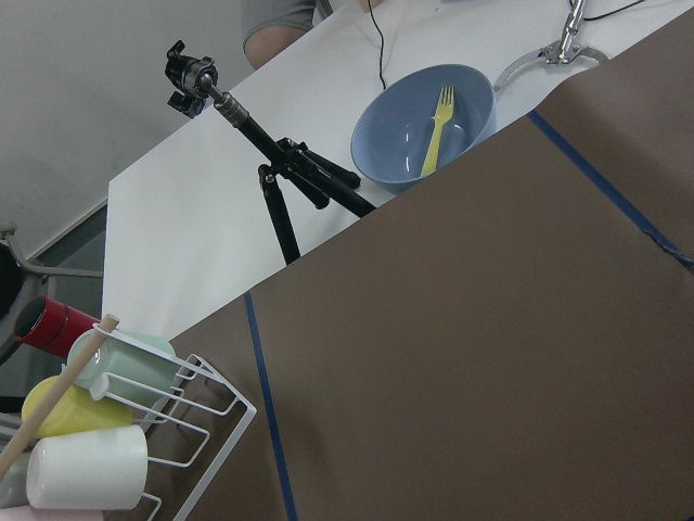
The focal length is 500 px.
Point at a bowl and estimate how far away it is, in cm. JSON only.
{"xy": [392, 135], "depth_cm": 71.4}
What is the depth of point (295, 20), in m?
1.165
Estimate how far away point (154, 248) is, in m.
0.986
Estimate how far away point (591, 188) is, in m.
0.472
